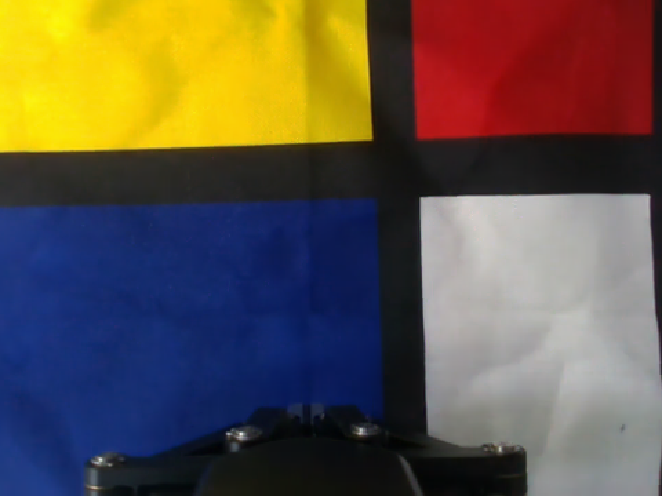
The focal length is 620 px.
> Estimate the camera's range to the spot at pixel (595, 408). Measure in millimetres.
about 293 millimetres
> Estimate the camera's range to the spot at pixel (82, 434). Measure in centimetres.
about 30.7 centimetres
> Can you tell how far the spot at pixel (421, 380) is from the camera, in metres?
about 0.297 metres
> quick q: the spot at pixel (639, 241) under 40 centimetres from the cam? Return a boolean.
true
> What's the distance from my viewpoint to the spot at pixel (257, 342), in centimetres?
about 29.9 centimetres
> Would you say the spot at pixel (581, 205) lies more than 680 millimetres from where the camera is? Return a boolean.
false
